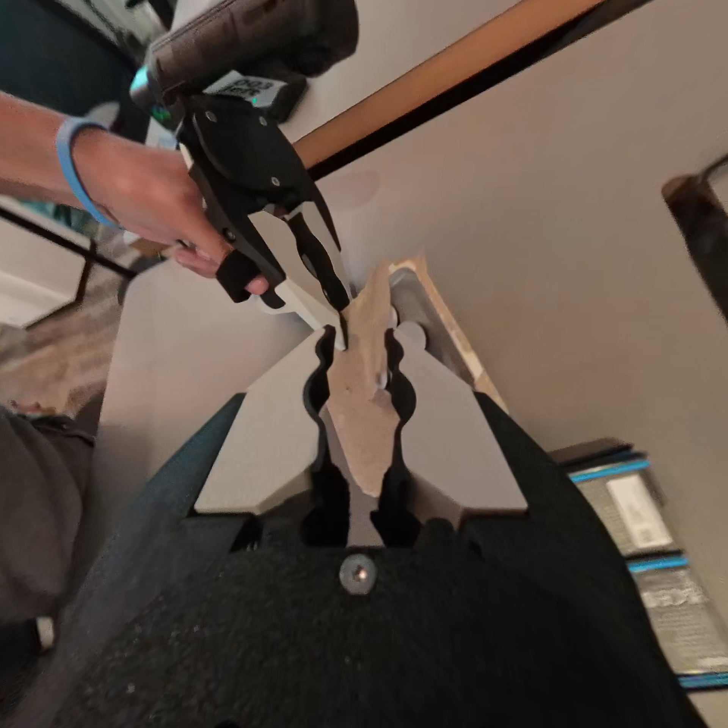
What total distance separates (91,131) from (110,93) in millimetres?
1058

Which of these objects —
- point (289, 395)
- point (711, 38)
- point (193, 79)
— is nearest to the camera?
point (289, 395)

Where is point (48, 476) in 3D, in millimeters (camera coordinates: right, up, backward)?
(-343, -122, -333)

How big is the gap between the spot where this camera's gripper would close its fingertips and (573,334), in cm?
13.5

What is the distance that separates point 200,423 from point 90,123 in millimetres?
242

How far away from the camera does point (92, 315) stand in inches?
79.30

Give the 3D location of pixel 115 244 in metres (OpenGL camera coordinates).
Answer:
(-1.802, 0.866, -2.211)

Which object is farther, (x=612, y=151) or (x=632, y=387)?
(x=612, y=151)

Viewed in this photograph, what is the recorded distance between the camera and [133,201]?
0.637 ft

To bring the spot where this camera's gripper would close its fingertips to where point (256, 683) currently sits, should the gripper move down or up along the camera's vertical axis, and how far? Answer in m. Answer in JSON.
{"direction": "down", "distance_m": 0.056}

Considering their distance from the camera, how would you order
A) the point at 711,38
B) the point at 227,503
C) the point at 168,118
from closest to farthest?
1. the point at 227,503
2. the point at 711,38
3. the point at 168,118

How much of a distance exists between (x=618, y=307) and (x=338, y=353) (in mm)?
179

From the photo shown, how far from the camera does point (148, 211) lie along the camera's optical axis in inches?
7.69

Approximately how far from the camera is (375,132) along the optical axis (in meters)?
0.330

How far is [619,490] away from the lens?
142mm

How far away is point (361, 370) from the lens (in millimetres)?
214

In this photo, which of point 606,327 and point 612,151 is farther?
point 612,151

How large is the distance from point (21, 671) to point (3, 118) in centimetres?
46.6

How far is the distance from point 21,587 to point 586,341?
53.8 centimetres

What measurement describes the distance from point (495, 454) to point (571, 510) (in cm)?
1.8

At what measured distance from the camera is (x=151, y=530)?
0.060m

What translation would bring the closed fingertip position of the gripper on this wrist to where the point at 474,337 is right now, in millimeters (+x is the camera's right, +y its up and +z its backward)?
(78, 3, -61)

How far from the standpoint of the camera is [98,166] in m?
0.191

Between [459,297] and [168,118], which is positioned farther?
[168,118]

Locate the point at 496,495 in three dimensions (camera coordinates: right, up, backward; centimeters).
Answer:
(2.8, -2.8, -6.5)

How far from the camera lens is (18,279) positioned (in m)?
1.893

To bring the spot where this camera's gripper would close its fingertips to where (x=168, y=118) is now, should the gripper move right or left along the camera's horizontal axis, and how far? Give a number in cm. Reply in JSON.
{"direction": "left", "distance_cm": 23.8}
